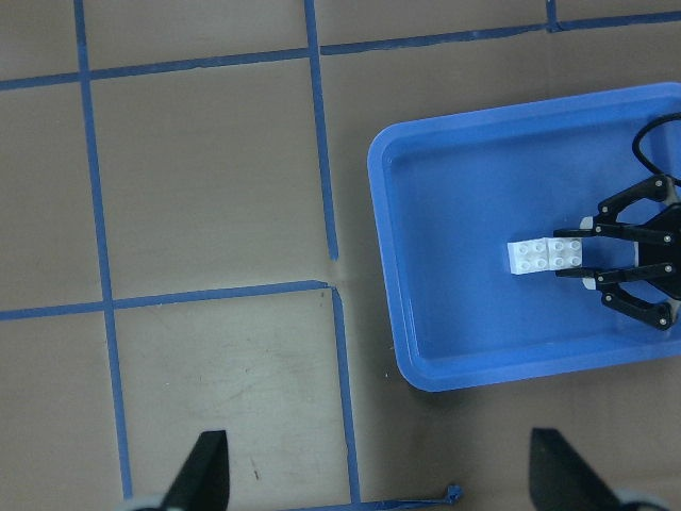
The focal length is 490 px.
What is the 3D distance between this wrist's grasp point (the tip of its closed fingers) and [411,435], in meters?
0.386

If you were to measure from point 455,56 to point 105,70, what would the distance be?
1.194ft

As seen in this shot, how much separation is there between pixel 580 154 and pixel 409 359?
0.274 meters

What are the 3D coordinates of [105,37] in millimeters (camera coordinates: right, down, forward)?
(-248, -229, 513)

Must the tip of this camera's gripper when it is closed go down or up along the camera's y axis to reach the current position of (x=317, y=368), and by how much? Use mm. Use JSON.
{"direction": "down", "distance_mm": 59}

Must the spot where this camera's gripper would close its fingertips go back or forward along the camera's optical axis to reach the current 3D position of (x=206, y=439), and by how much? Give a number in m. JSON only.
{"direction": "back", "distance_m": 0.024}

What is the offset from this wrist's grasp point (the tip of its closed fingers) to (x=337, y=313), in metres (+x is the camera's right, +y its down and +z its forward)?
(-0.018, 0.001, 0.356)

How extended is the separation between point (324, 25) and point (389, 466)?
46.6cm

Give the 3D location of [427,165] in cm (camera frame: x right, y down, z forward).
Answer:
(8.7, -9.5, 51.0)

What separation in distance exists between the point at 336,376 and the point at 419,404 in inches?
3.61

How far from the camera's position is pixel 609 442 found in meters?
0.516

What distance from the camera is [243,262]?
0.517m

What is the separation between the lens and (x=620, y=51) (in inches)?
19.88

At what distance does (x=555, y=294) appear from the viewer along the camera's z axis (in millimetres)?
512

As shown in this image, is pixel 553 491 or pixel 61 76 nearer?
pixel 553 491

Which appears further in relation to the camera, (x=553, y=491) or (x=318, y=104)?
(x=318, y=104)

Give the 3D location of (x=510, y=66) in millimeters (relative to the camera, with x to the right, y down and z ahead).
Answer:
(172, -197, 508)

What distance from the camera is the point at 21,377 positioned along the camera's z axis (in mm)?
523

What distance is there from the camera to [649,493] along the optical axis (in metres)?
0.517

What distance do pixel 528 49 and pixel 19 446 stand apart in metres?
0.679

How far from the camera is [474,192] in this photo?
1.675 feet

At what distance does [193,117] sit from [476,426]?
438 millimetres

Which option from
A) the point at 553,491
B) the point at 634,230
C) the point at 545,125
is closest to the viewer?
the point at 553,491

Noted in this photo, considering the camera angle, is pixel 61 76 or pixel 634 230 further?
pixel 61 76

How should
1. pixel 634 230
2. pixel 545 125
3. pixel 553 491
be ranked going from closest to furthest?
pixel 553 491 < pixel 634 230 < pixel 545 125

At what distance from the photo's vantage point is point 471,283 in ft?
1.682

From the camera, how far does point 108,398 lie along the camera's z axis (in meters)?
0.522
